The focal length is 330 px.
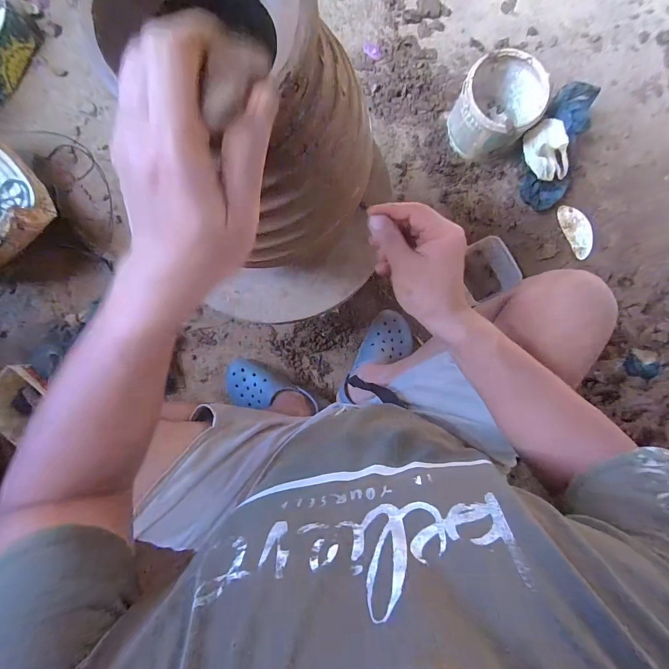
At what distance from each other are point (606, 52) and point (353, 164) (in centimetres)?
98.7

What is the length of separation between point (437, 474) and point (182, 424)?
1.342 ft

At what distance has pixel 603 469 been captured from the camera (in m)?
0.28

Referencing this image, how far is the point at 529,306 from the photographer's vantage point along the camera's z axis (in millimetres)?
491

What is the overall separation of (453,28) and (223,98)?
1033mm

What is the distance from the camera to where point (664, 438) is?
67.9 cm

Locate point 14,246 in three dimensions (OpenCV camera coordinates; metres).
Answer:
(-0.663, -0.183, 0.688)

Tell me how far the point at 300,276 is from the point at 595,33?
3.375 feet

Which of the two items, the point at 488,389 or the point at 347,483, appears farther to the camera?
the point at 488,389

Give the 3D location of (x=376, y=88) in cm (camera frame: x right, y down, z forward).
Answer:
(10.5, -62.0, 83.8)

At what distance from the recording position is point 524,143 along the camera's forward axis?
2.571 feet

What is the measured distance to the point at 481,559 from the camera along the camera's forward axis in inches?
7.60

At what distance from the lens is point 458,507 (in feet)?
0.76

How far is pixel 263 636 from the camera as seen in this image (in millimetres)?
169

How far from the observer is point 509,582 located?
0.18m

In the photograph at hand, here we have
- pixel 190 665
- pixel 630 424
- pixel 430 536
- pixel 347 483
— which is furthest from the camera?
pixel 630 424

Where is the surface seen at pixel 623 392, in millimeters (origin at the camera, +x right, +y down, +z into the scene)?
(616, 123, 708)

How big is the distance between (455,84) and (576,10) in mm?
371

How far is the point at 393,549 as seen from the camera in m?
0.20

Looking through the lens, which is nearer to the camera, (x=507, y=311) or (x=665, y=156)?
(x=507, y=311)

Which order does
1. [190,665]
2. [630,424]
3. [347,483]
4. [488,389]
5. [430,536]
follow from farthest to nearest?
[630,424] > [488,389] > [347,483] > [430,536] > [190,665]

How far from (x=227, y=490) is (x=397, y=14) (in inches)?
44.98
